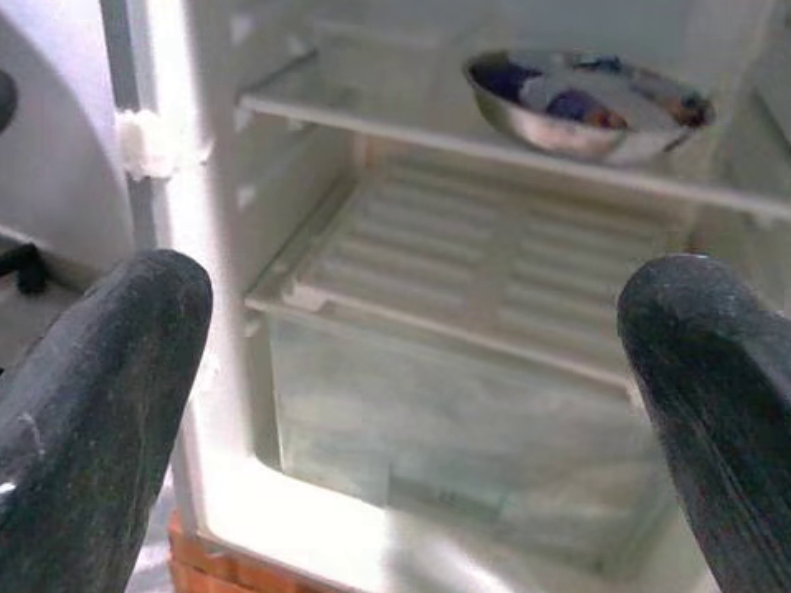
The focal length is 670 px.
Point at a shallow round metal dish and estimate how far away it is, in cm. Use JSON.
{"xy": [496, 75], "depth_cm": 45.0}
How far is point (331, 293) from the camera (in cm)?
53.3
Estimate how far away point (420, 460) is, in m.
0.60
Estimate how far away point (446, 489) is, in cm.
60.9
